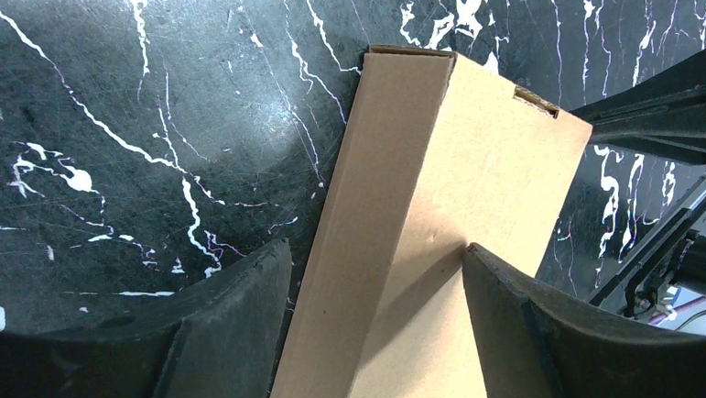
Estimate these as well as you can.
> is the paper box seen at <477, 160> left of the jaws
no
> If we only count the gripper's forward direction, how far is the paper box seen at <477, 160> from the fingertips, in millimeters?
15
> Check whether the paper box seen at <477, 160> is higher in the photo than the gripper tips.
yes
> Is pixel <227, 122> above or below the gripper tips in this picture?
above
